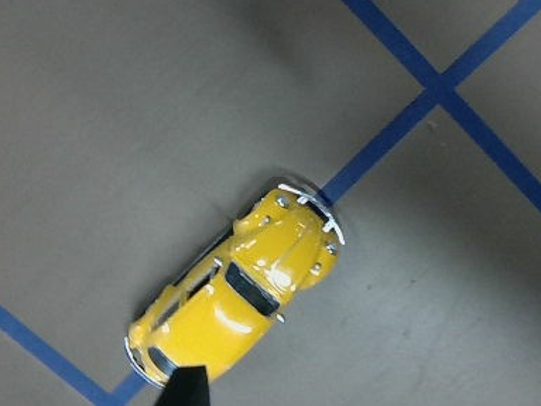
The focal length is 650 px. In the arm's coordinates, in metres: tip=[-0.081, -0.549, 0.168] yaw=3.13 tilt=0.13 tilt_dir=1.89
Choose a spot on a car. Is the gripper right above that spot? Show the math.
Car: pixel (215, 311)
Spot straight below the gripper: (363, 183)
Error right in the picture ≈ -0.069 m
Error up in the picture ≈ -0.047 m
Picture right, in the arm's axes = (cos(yaw), sin(yaw)) = (cos(3.13), sin(3.13)) = (-1.000, 0.012)
Picture up, in the arm's axes = (-sin(yaw), cos(yaw)) = (-0.012, -1.000)
Move = error right × picture right + error up × picture up = -0.069 × (-1.000, 0.012) + (-0.047) × (-0.012, -1.000) = (0.070, 0.046) m
Goal = tip + move = (-0.081, -0.549) + (0.070, 0.046) = (-0.011, -0.503) m
Length of the move = √(0.070² + 0.046²) = 0.084 m
Lined up (within 0.02 m)? 0.084 ≥ 0.02, so no
